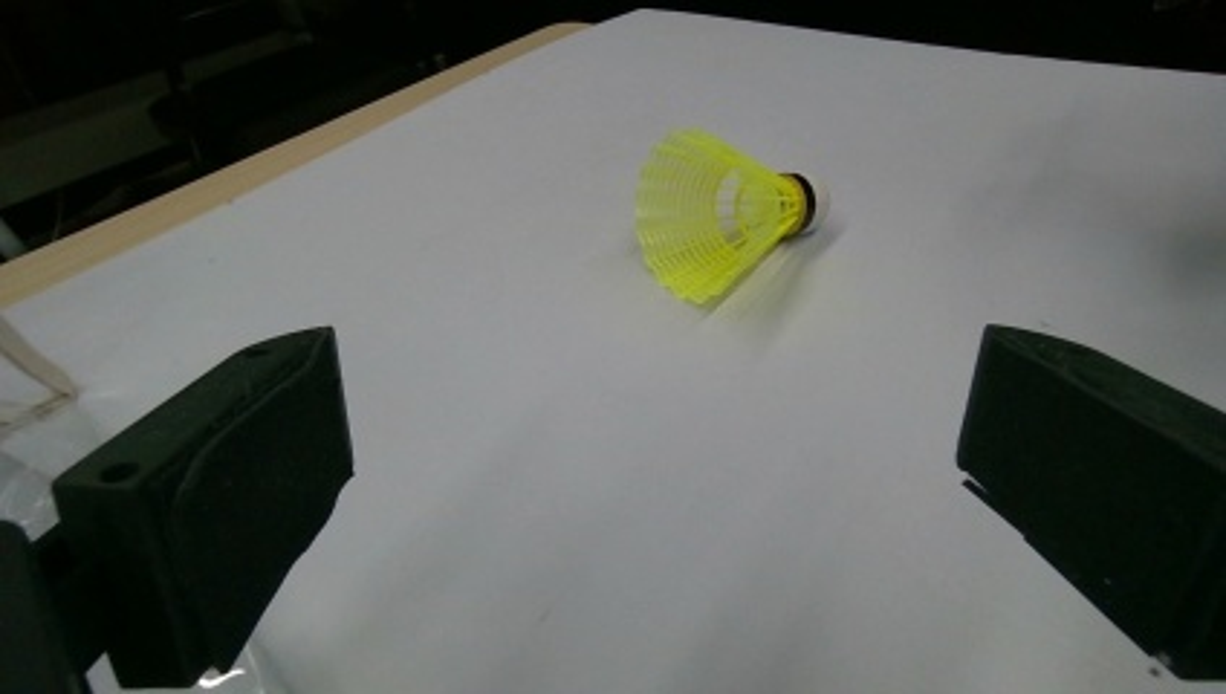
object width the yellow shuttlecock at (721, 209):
6.2 centimetres
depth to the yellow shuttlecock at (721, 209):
27.8 centimetres
